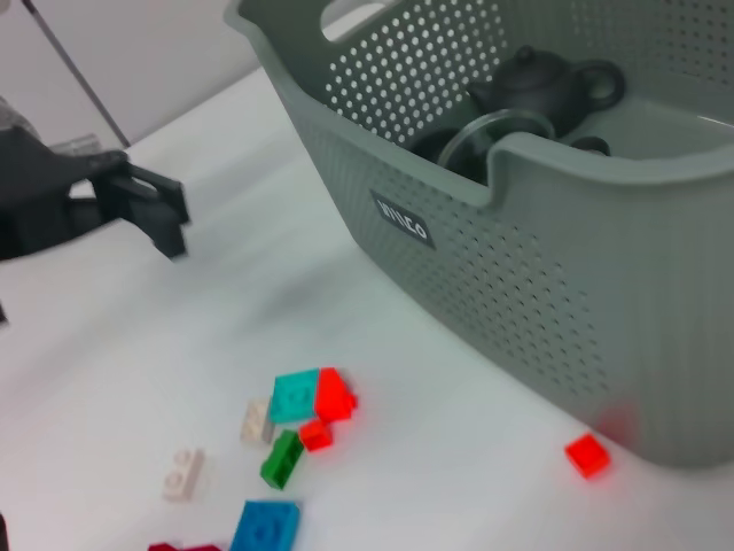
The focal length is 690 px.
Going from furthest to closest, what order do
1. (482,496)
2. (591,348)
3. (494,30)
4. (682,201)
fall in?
1. (494,30)
2. (482,496)
3. (591,348)
4. (682,201)

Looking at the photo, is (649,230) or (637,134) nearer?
(649,230)

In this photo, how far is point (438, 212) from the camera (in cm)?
33.0

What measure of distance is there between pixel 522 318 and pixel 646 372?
0.068 meters

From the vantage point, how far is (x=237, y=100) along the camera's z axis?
81.5cm

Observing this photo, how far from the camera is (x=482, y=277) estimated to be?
1.115 feet

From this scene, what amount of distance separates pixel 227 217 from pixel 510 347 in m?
0.354

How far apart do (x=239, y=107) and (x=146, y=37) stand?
123 mm

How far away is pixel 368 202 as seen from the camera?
1.382 ft

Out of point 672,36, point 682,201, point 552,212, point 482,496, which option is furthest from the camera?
point 672,36

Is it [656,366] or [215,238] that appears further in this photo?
[215,238]

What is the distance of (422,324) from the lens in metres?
0.461

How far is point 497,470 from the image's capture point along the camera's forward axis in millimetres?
367

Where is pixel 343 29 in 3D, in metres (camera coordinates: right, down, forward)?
(-0.038, -0.307, 0.857)

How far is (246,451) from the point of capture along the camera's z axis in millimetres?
438

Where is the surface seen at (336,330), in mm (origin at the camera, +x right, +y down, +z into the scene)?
(-26, 35, 486)

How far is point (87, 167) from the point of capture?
1.218ft

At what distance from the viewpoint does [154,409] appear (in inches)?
19.54

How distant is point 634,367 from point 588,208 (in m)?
0.087

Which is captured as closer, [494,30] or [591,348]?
[591,348]

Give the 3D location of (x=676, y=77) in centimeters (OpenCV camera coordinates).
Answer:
(21.5, -14.4, 50.0)

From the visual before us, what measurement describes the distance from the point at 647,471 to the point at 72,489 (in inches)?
14.22

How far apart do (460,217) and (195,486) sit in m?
0.246
